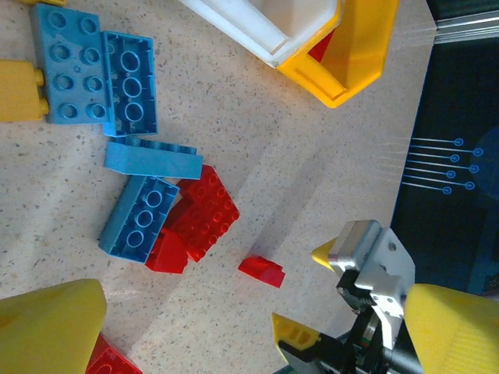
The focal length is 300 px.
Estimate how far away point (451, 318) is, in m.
0.072
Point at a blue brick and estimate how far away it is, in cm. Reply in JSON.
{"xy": [134, 225], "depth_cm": 22.4}
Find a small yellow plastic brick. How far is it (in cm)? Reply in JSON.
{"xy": [21, 104], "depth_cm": 16.4}
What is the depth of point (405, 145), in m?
0.679
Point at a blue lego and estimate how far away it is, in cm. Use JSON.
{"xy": [134, 156], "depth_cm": 19.9}
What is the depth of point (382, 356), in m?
0.221
